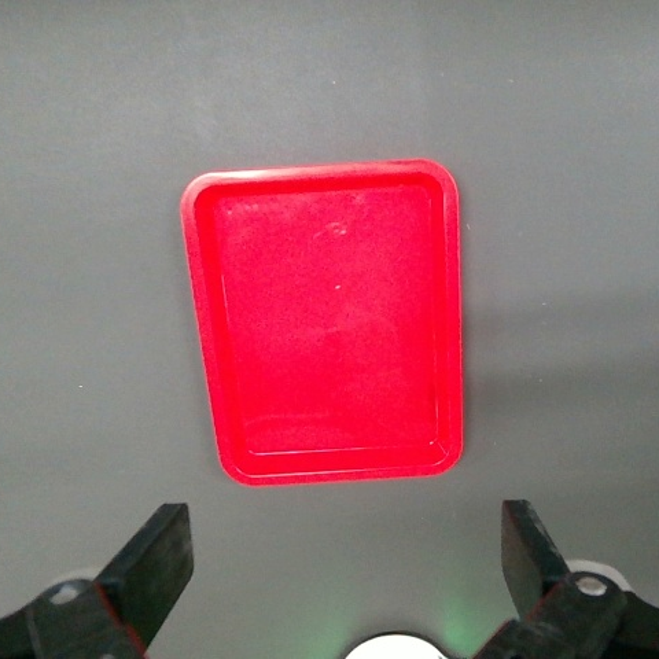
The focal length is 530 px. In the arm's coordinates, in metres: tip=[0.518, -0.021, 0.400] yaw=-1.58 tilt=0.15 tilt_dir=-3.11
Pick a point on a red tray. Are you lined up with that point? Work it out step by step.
Red tray: at (324, 267)
Where the gripper would land: (369, 301)
Error right in the picture ≈ -0.045 m
Error up in the picture ≈ 0.038 m
Picture right, in the arm's axes = (cos(yaw), sin(yaw)) = (cos(-1.58), sin(-1.58)) = (-0.009, -1.000)
Picture up, in the arm's axes = (-sin(yaw), cos(yaw)) = (1.000, -0.009)
Move = error right × picture right + error up × picture up = -0.045 × (-0.009, -1.000) + 0.038 × (1.000, -0.009) = (0.038, 0.045) m
Target = tip + move = (0.518, -0.021) + (0.038, 0.045) = (0.556, 0.024) m
Distance to move = √(0.038² + 0.045²) = 0.059 m
Lined up (within 0.02 m)? 0.059 ≥ 0.02, so no
